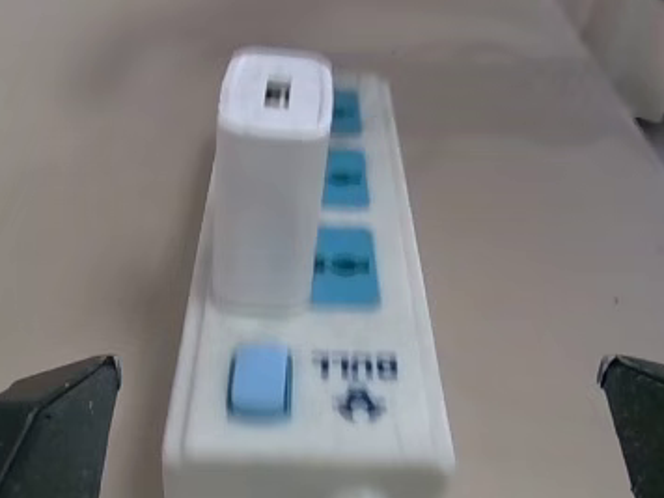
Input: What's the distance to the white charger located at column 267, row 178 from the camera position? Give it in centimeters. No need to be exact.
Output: 14 centimeters.
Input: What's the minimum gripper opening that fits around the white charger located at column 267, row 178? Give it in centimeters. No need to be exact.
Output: Approximately 2 centimeters.
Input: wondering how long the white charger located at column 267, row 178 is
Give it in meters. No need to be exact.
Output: around 0.06 meters
